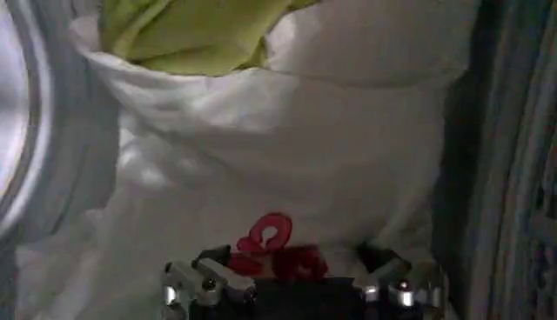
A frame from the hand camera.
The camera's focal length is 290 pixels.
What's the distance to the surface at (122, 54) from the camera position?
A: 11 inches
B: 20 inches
A
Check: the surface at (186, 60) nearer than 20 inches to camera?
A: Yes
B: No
A
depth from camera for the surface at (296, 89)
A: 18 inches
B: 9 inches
B
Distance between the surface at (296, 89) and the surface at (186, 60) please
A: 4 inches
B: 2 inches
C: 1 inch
A
